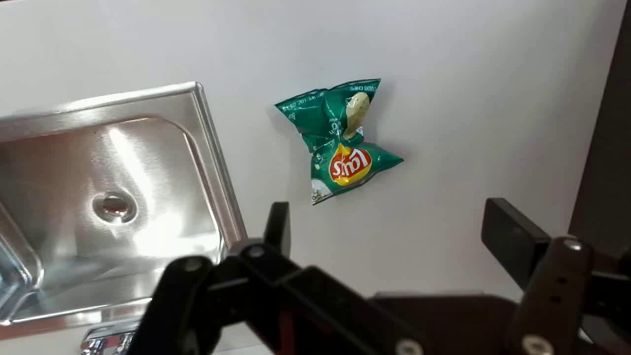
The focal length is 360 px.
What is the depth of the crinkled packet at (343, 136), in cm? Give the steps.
True span ≈ 12.0 cm
Opposite edges: (326, 89), (361, 184)
Apparent span = √((361 - 326)² + (184 - 89)²) = 101 px
Distance from the camera = focal length · true span / apparent span = 360 · 12.0 / 101 = 42.8 cm
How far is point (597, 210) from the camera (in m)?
0.518
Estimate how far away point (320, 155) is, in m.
0.440
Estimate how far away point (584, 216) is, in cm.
54.4
